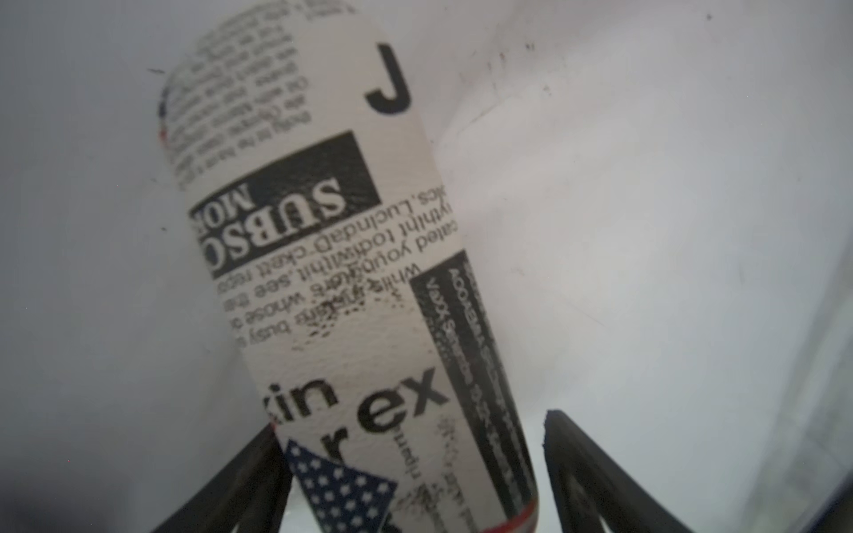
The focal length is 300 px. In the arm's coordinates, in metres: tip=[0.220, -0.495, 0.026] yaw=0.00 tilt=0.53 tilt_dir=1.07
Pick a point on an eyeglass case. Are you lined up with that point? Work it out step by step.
Eyeglass case: pixel (350, 276)
Going straight down, the gripper lands at: (422, 429)
Error right in the picture ≈ -0.022 m
Error up in the picture ≈ 0.048 m
Picture right, in the arm's axes = (cos(yaw), sin(yaw)) = (cos(0.00), sin(0.00)) = (1.000, 0.000)
Picture up, in the arm's axes = (-sin(yaw), cos(yaw)) = (0.000, 1.000)
Move = error right · picture right + error up · picture up = -0.022 · (1.000, 0.000) + 0.048 · (0.000, 1.000) = (-0.022, 0.048) m
Target = tip + move = (0.220, -0.495) + (-0.022, 0.048) = (0.198, -0.447) m
Distance to move = √((-0.022)² + 0.048²) = 0.053 m
Lined up (within 0.02 m)? 0.053 ≥ 0.02, so no
